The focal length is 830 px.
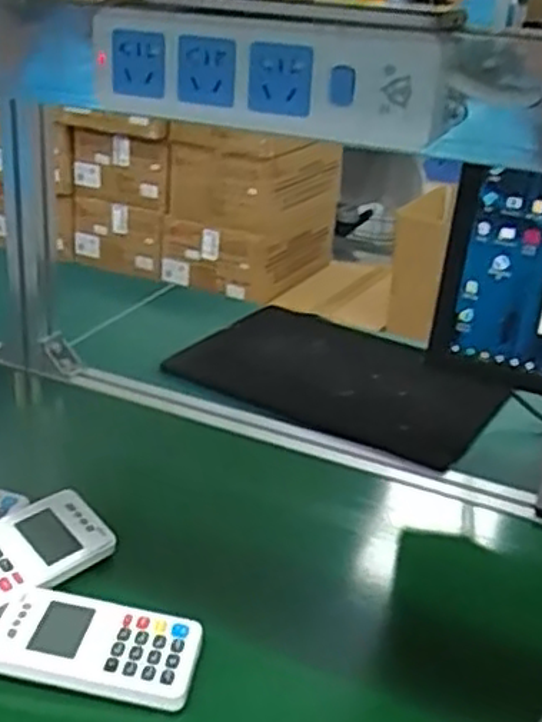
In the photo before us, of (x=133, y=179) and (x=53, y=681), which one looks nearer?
(x=53, y=681)

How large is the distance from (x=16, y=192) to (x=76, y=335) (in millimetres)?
261

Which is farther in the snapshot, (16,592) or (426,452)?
(426,452)

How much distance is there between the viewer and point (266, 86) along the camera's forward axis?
0.42 m

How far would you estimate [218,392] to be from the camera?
0.97 m

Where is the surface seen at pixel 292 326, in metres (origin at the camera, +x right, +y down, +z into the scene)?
(0.030, -0.048, 1.163)

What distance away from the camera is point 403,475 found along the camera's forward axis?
0.85 meters

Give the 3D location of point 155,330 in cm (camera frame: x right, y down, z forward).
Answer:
(-15.9, -4.1, 113.4)

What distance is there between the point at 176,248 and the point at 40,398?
143.8 cm

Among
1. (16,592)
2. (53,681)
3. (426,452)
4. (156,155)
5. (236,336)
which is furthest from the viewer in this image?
(156,155)

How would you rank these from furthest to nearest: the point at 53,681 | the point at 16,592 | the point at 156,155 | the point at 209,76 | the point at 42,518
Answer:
the point at 156,155, the point at 42,518, the point at 16,592, the point at 53,681, the point at 209,76

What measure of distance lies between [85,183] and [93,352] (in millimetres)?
1511

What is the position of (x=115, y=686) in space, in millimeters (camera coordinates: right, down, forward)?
(-102, 213, 547)

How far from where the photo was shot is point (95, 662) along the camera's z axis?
1.812ft

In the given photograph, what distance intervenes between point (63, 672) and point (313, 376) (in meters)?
0.55

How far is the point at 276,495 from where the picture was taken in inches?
30.45

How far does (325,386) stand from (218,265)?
54.45 inches

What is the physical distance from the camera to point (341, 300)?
2467mm

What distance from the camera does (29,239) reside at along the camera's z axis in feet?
3.17

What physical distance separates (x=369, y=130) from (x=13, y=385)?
0.68 m

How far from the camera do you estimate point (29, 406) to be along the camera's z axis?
96.4 centimetres

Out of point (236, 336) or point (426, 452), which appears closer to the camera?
point (426, 452)

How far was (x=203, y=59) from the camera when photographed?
1.420 feet
